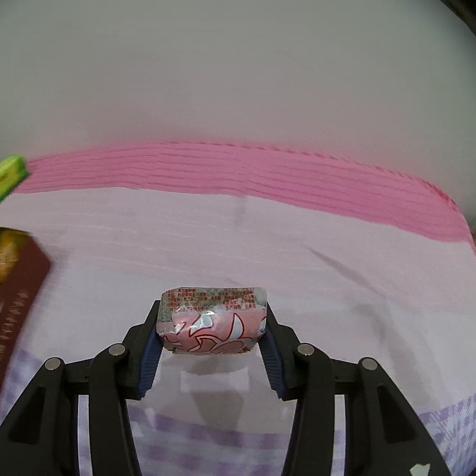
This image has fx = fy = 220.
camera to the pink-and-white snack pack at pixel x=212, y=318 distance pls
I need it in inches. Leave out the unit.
3.6
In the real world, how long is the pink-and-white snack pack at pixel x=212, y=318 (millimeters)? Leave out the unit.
49
